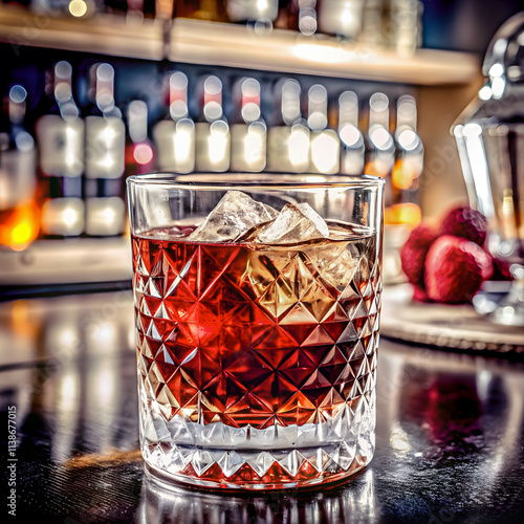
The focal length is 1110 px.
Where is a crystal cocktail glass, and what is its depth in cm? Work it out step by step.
Location: (257, 325)
Endpoints: (254, 177), (257, 488)
Size in pixels = √((257 - 254)² + (488 - 177)²) = 311 px
Real size ≈ 9.7 cm
Distance from the camera = focal length · real size / size in pixels = 1110 · 9.7 / 311 = 34.6 cm
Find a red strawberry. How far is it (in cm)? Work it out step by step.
Location: (455, 269)
Endpoints: (432, 299), (475, 243)
Size in pixels = √((475 - 432)² + (299 - 243)²) = 71 px
Real size ≈ 3.8 cm
Distance from the camera = focal length · real size / size in pixels = 1110 · 3.8 / 71 = 59.4 cm
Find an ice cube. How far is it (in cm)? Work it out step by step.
Location: (232, 218)
Endpoints: (187, 238), (269, 205)
Size in pixels = √((269 - 187)² + (238 - 205)²) = 88 px
Real size ≈ 2.8 cm
Distance from the camera = focal length · real size / size in pixels = 1110 · 2.8 / 88 = 35.3 cm
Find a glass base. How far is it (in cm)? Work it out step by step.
Location: (260, 450)
Endpoints: (143, 454), (373, 448)
Size in pixels = √((373 - 143)² + (454 - 448)²) = 230 px
Real size ≈ 7.0 cm
Distance from the camera = focal length · real size / size in pixels = 1110 · 7.0 / 230 = 33.8 cm
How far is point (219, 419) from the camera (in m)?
0.34
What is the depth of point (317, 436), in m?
0.34
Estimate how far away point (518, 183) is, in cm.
65.2
